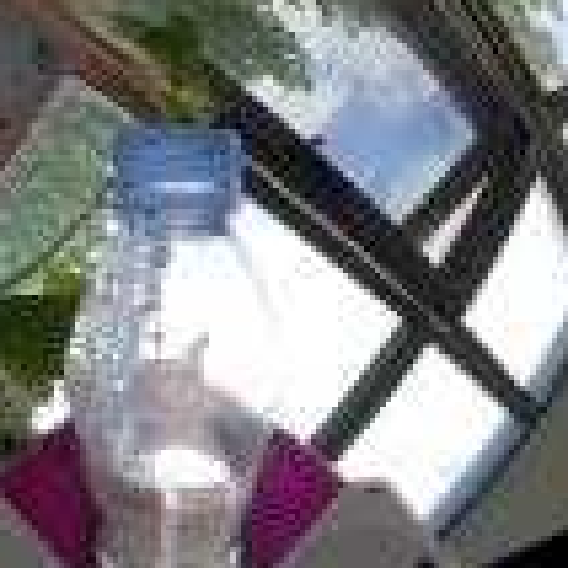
Q1. Let me know how far beyond pixel x=324, y=217 pixel x=474, y=442 sits along the viewing direction. (Unit: metres)
A1. Something like 0.818 metres.

Q2. Estimate how far from the lens pixel x=409, y=40 is. (Unit: metres)
A2. The depth is 0.858 metres.

Q3. Can you tell how far pixel x=404, y=415 is from the camera? (Unit: metres)
A3. 1.309 metres, roughly.

